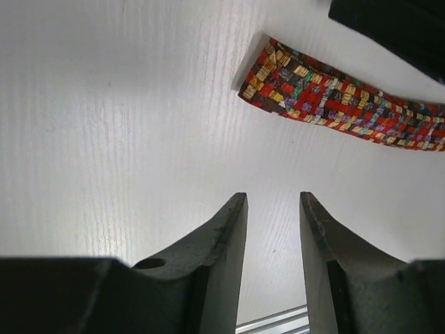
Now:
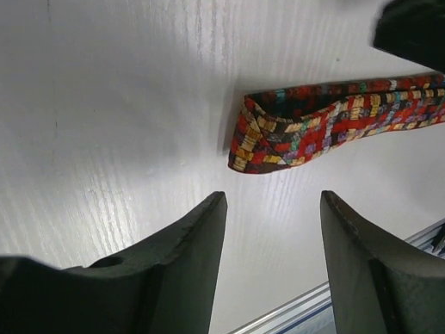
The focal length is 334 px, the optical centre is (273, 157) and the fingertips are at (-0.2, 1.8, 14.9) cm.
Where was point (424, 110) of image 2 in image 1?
[404, 128]
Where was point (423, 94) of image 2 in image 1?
[404, 111]
